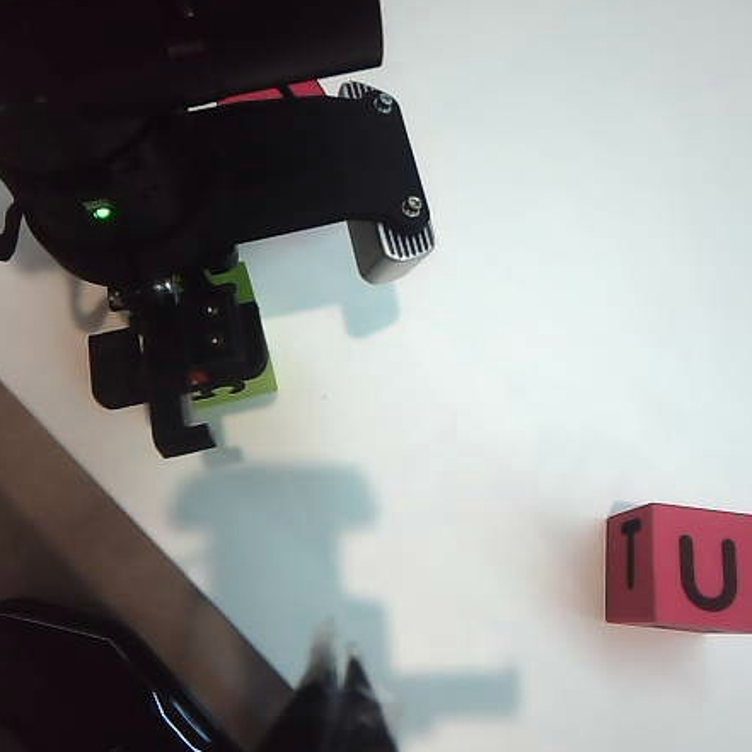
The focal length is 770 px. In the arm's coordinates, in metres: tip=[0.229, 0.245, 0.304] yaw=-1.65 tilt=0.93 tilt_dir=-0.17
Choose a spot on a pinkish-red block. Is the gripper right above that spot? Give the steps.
Pinkish-red block: pixel (684, 566)
Going straight down, the gripper lands at: (326, 674)
Gap right in the picture ≈ 0.150 m
Gap up in the picture ≈ 0.046 m
Picture right, in the arm's axes = (cos(yaw), sin(yaw)) = (cos(-1.65), sin(-1.65)) = (-0.079, -0.997)
Picture up, in the arm's axes = (-sin(yaw), cos(yaw)) = (0.997, -0.079)
Move = gap right · picture right + gap up · picture up = 0.150 · (-0.079, -0.997) + 0.046 · (0.997, -0.079) = (0.034, -0.153) m
Target = tip + move = (0.229, 0.245) + (0.034, -0.153) = (0.263, 0.092) m
Distance to move = √(0.034² + (-0.153)²) = 0.157 m
Lined up (within 0.02 m)? 0.157 ≥ 0.02, so no
